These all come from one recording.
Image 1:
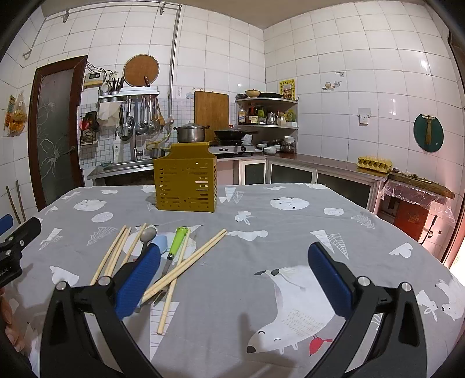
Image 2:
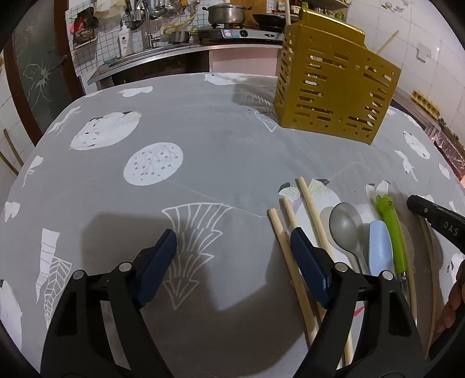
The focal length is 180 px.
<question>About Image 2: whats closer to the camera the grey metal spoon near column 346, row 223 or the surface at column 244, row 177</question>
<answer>The grey metal spoon near column 346, row 223 is nearer the lens.</answer>
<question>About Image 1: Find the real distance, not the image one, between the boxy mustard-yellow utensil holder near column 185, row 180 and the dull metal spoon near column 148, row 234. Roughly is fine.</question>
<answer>Just about 166 mm.</answer>
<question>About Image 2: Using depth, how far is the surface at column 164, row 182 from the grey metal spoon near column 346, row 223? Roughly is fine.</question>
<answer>154 mm</answer>
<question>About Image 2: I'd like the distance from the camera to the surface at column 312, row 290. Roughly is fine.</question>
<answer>The camera is 70 mm from the surface at column 312, row 290.</answer>
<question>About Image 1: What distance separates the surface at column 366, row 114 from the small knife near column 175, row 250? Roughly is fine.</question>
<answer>Around 1879 mm.</answer>
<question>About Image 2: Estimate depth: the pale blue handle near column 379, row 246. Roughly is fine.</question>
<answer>The camera is 104 mm from the pale blue handle near column 379, row 246.</answer>
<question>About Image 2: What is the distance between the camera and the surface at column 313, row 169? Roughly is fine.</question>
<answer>Somewhere near 165 mm.</answer>
